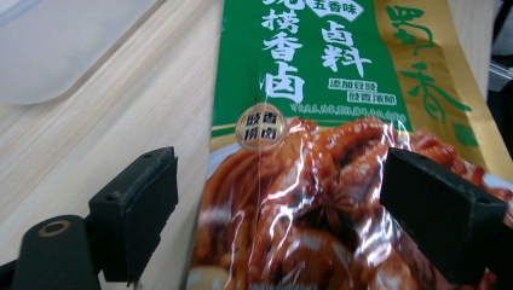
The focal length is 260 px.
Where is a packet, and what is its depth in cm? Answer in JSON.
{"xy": [346, 82], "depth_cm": 14.2}
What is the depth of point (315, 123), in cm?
12.8
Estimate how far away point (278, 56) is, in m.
0.150
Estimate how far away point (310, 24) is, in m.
0.167
